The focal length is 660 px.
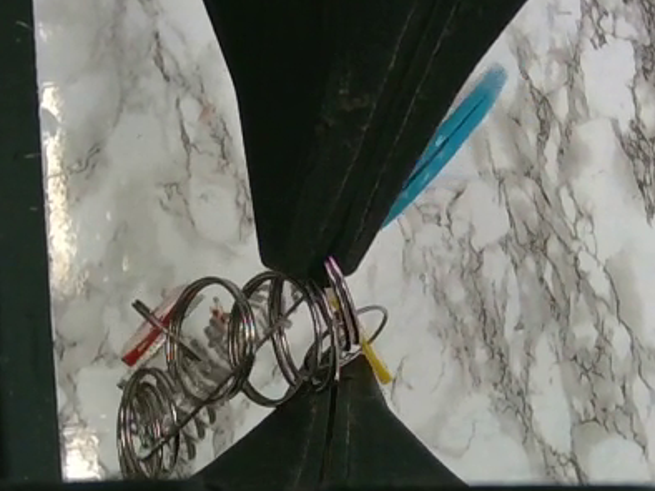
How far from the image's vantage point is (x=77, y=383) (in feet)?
1.19

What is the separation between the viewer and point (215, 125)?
0.39 m

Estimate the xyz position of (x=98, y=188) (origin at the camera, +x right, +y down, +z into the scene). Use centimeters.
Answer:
(-12.9, -3.1, 37.9)

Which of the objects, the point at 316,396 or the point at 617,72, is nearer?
the point at 316,396

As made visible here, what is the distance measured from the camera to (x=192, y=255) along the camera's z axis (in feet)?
1.25

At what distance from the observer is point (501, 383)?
398 millimetres

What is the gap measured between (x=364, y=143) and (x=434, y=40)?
0.050ft

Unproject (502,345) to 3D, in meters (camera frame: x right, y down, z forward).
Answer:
(0.110, 0.063, 0.402)

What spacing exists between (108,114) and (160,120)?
0.094 ft

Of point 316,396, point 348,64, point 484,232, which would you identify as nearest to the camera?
point 348,64

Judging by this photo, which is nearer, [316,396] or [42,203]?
[316,396]

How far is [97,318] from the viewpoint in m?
0.37

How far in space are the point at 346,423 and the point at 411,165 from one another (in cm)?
4.1

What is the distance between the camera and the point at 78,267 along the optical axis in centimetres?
37.2

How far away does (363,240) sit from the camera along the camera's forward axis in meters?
0.10

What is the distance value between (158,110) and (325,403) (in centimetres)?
31.3

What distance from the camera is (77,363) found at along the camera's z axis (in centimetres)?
36.5
